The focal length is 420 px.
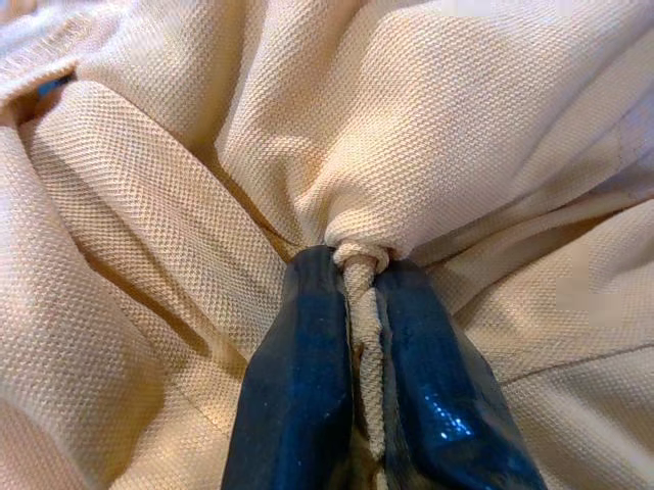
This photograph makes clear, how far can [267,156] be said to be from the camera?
0.294ft

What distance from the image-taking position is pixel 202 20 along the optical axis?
8.9cm

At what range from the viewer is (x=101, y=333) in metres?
0.08

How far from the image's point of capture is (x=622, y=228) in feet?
0.30

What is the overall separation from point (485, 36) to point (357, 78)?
25mm

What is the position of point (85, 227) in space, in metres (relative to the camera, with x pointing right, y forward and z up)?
(-0.054, 0.089, 0.004)

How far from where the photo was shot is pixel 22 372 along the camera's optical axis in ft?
0.21

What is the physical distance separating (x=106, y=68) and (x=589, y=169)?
110mm

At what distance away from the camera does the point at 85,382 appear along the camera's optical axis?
7.0 cm

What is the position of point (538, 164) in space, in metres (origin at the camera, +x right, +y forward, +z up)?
(0.041, 0.083, 0.016)

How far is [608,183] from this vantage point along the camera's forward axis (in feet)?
0.31

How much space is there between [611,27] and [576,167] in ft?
0.09

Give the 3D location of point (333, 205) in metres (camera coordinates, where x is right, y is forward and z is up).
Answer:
(0.000, 0.082, 0.008)

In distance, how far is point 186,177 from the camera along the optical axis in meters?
0.09

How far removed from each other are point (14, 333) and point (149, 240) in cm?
2.8

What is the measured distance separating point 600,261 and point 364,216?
0.06 metres

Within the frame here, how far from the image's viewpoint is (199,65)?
0.296ft

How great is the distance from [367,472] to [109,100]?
0.304 ft
